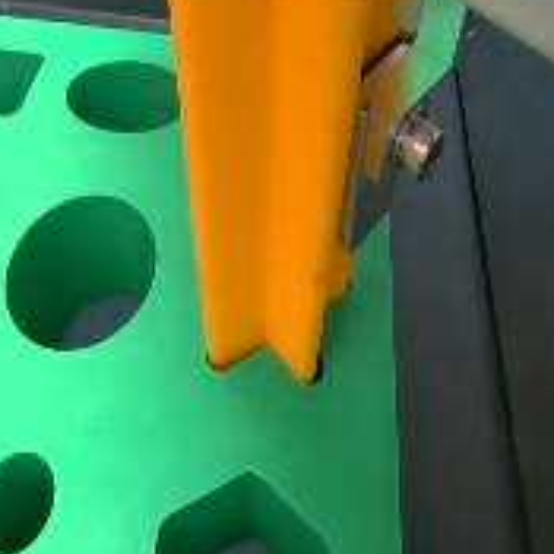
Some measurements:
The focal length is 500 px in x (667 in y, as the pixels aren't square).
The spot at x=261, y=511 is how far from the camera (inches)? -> 6.1 in
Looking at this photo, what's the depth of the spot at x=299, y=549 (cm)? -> 15.2 cm
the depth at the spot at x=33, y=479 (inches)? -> 6.0 in
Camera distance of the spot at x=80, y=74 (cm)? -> 22.6 cm
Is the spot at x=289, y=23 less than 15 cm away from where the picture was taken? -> yes
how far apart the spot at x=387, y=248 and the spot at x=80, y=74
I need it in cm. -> 15.2 cm
